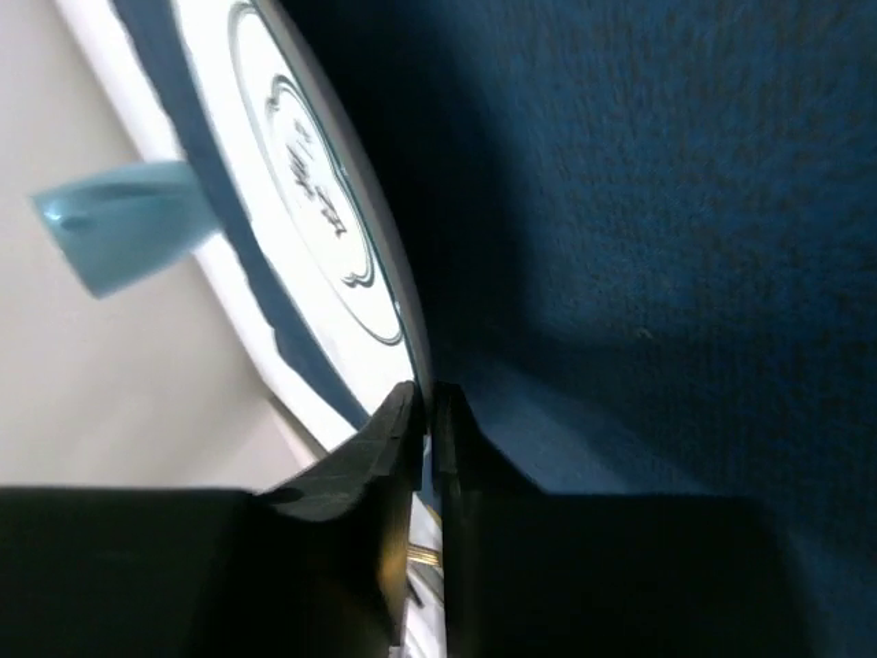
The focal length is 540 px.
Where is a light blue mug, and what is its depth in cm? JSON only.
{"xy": [124, 222], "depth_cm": 36.1}
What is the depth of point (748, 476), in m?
0.100
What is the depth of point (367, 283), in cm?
18.6
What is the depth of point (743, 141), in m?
0.071
